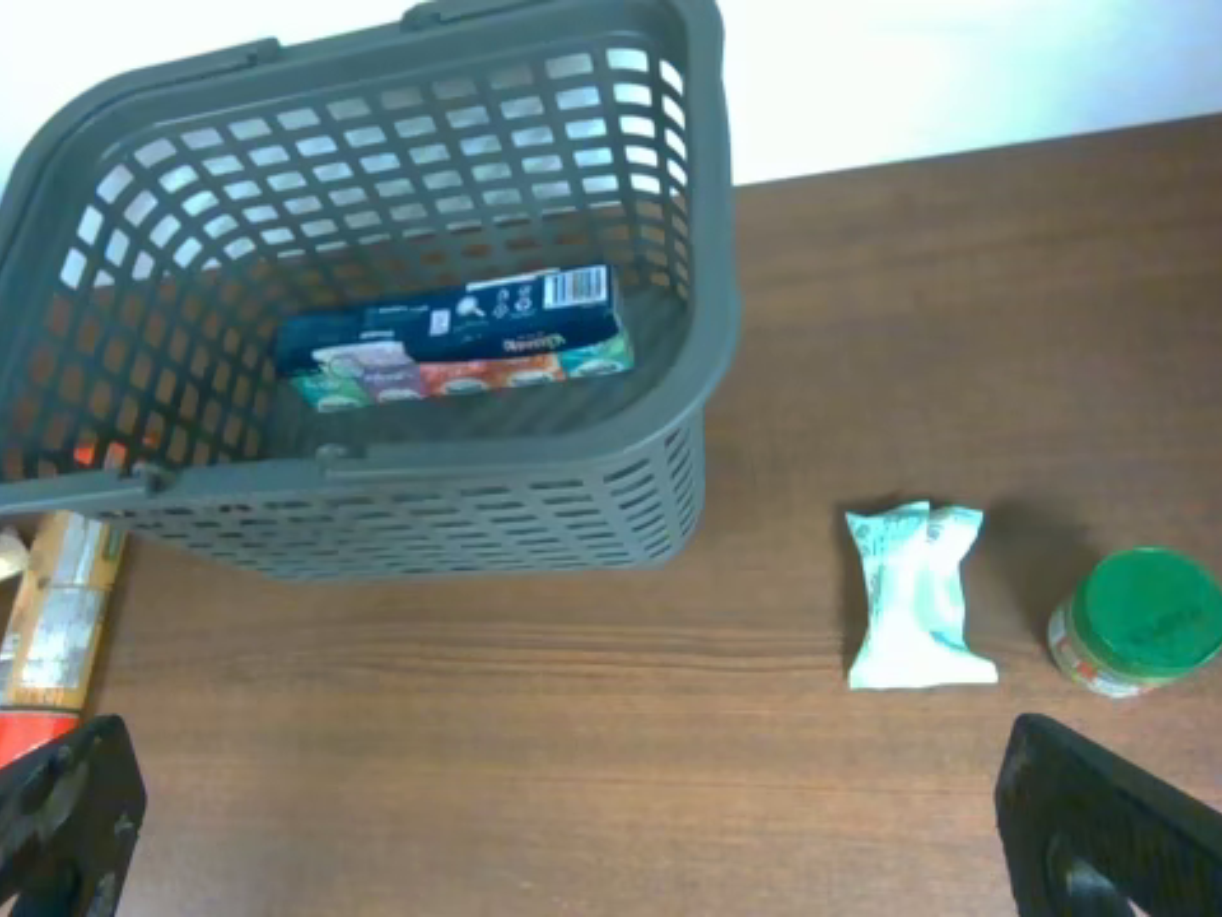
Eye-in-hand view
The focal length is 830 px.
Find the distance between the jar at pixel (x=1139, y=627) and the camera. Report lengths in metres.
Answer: Estimated at 0.426 m.
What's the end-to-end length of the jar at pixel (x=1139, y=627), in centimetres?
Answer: I make the jar at pixel (x=1139, y=627) about 9.1 cm.
